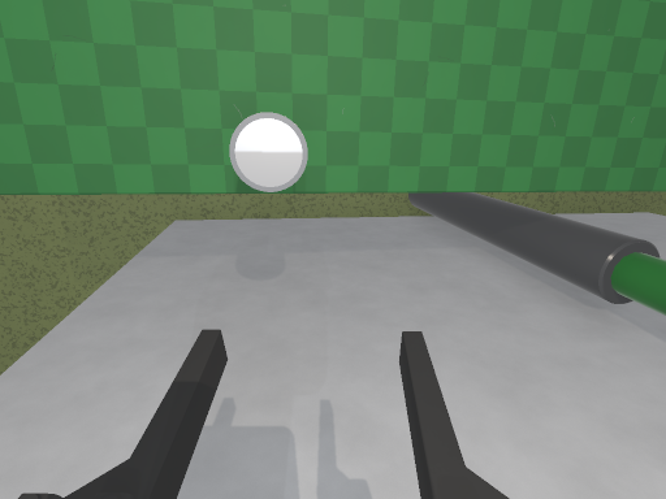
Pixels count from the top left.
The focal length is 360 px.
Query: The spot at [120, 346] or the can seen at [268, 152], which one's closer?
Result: The can seen at [268, 152].
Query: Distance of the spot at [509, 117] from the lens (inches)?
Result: 15.8 inches.
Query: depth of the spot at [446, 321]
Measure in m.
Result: 0.485 meters.
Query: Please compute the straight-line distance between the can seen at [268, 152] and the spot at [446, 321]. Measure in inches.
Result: 13.8 inches.
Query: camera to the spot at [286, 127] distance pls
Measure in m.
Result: 0.242 meters.
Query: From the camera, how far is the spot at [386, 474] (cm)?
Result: 26.2 centimeters.
